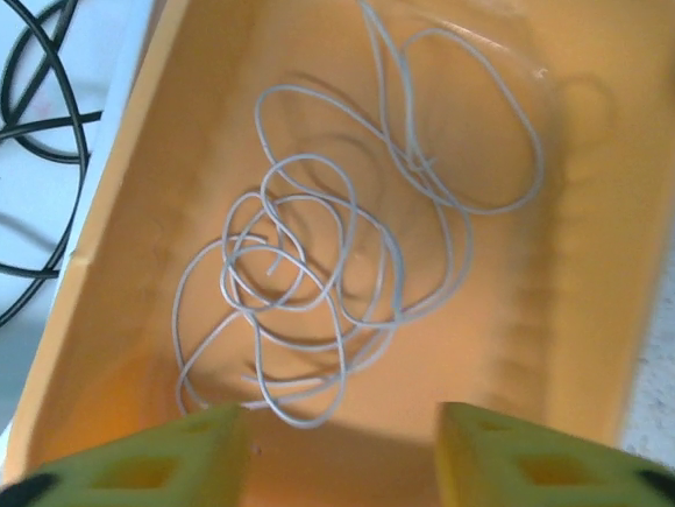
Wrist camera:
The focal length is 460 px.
quick q: the surface at column 603, row 478 under 32 millimetres from the cam?
1: No
2: Yes
-> 1
Estimate how far from the lens the surface at column 467, row 343 is.
1: 96 millimetres
2: 194 millimetres
-> 2
the orange tub at column 613, row 204 vs the surface at column 426, row 434, which is further away
1: the surface at column 426, row 434
2: the orange tub at column 613, row 204
-> 1
Find the depth of the surface at column 608, row 504.
1: 28 millimetres
2: 57 millimetres
3: 248 millimetres
4: 119 millimetres
-> 2
The surface at column 255, row 37 — depth?
1: 181 millimetres
2: 345 millimetres
-> 1
